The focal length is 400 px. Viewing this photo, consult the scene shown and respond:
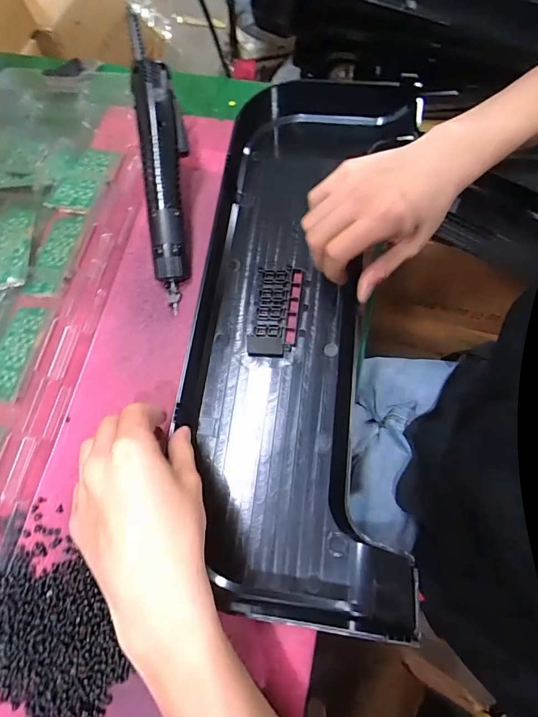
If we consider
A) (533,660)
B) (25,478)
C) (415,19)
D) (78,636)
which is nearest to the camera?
(533,660)

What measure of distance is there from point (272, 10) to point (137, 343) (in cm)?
114.5

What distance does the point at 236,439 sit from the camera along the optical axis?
0.336 meters

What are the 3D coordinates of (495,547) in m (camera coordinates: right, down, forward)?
(0.186, 0.156, 0.328)

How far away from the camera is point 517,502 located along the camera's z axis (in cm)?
32.9

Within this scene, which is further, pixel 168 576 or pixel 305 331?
pixel 305 331

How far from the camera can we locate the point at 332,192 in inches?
12.31

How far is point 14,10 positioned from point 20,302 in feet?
3.810

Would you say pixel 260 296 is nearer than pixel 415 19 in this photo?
Yes

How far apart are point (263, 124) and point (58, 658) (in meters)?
0.508

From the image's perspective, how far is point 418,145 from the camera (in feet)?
0.999

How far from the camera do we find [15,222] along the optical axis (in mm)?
417

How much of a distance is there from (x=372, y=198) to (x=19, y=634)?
1.321 ft

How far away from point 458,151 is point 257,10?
1104mm

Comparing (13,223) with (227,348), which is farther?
(13,223)

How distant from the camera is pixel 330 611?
0.289 meters

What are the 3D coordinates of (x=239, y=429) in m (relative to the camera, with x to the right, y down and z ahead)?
(-0.025, 0.060, 0.338)

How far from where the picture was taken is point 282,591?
0.295 metres

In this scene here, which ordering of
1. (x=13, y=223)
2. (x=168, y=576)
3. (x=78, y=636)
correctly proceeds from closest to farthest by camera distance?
1. (x=168, y=576)
2. (x=78, y=636)
3. (x=13, y=223)

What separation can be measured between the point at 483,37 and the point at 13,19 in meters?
1.161

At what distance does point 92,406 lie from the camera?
35.5cm

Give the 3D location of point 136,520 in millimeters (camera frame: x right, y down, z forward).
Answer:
(-71, 87, 214)

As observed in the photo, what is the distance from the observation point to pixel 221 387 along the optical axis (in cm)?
35.2
